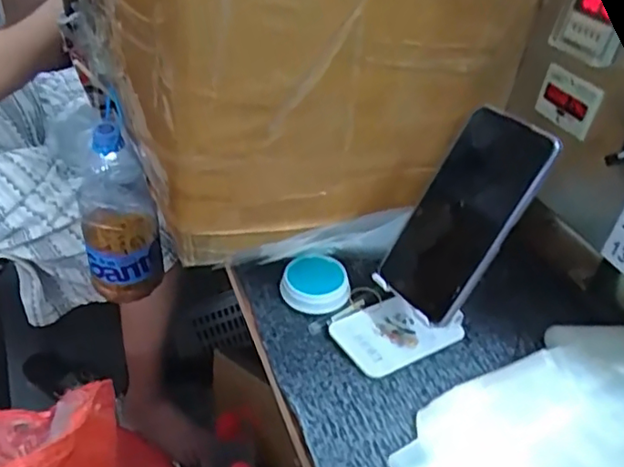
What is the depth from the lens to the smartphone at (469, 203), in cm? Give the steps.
Opposite edges: (523, 121), (410, 306)
True span across the view ≈ 16.6 cm
Apparent span = sqrt((523 - 410)^2 + (306 - 121)^2) = 217 px
Focal length ≈ 600 px
Depth = focal length * true span / apparent span = 600 * 16.6 / 217 = 45.9 cm
